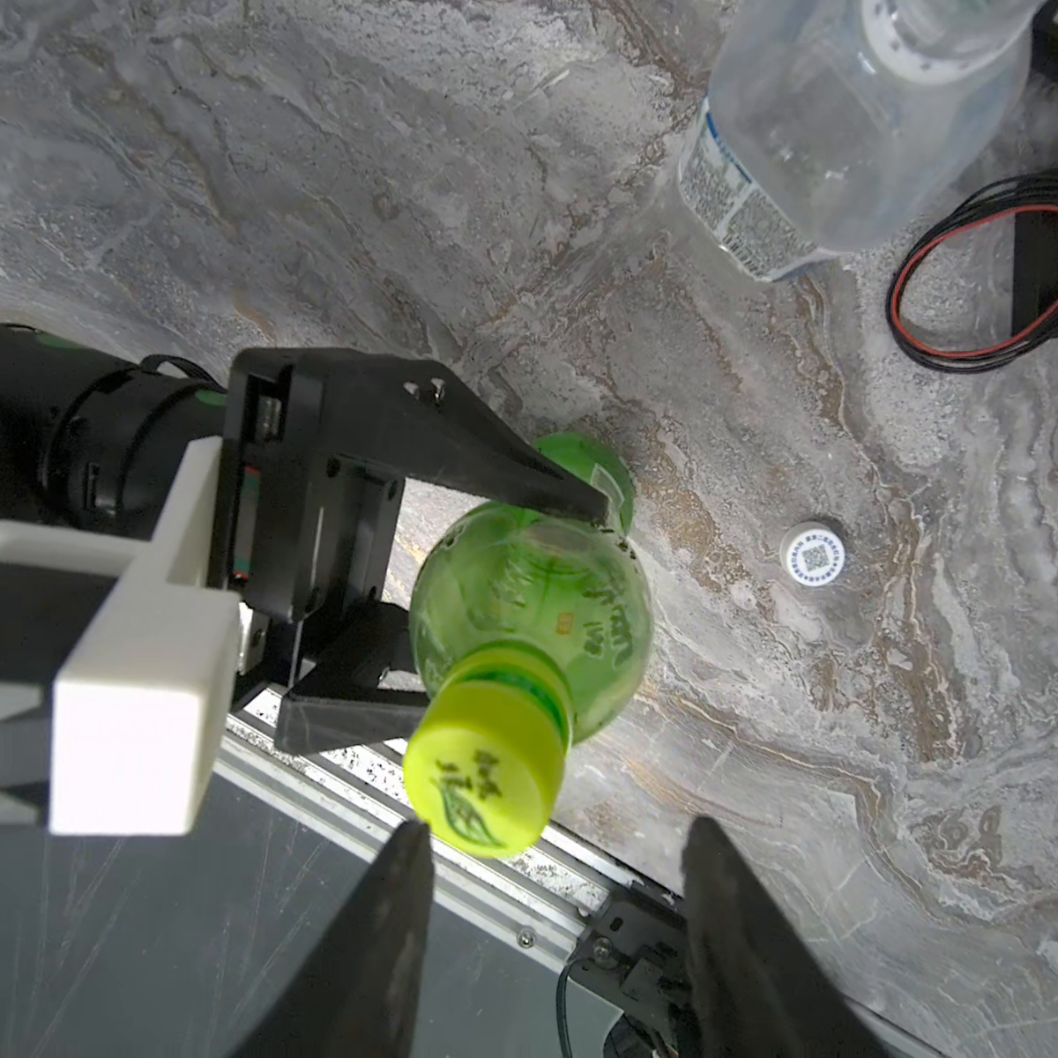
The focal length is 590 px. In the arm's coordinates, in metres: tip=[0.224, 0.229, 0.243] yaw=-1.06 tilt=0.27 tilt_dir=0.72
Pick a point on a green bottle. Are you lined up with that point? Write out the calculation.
Green bottle: pixel (566, 566)
Where the gripper would land: (569, 785)
Offset right in the image ≈ -0.003 m
Offset up in the image ≈ 0.028 m
Image right, in the arm's axes = (cos(yaw), sin(yaw)) = (cos(-1.06), sin(-1.06)) = (0.489, -0.872)
Image up, in the arm's axes = (-sin(yaw), cos(yaw)) = (0.872, 0.489)
Move = offset right × image right + offset up × image up = -0.003 × (0.489, -0.872) + 0.028 × (0.872, 0.489) = (0.023, 0.016) m
Target = tip + move = (0.224, 0.229) + (0.023, 0.016) = (0.247, 0.245) m
Length of the move = √(0.023² + 0.016²) = 0.028 m
Lined up (within 0.02 m)? 0.028 ≥ 0.02, so no
